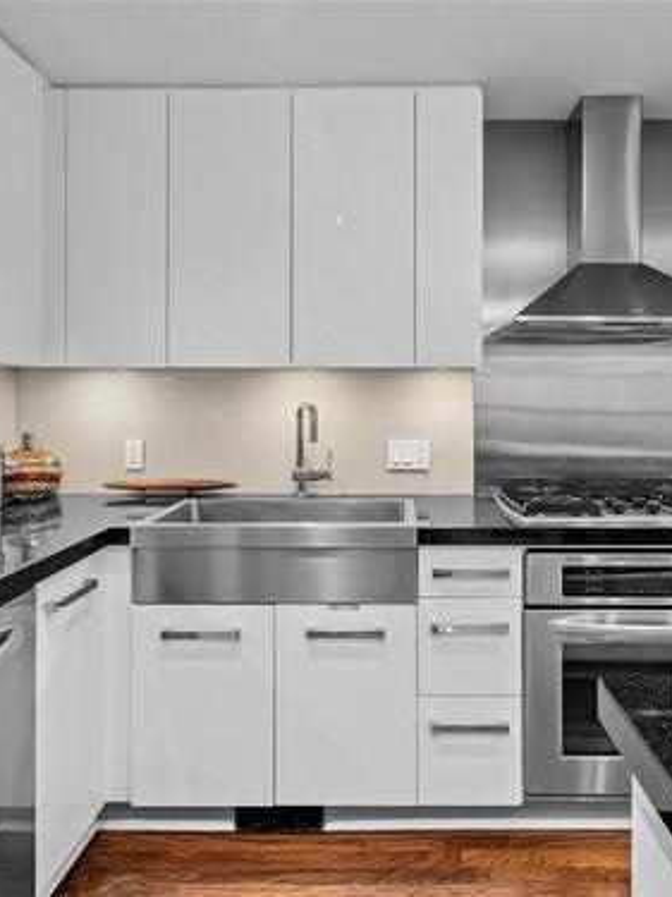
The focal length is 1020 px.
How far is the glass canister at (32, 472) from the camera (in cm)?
313.7
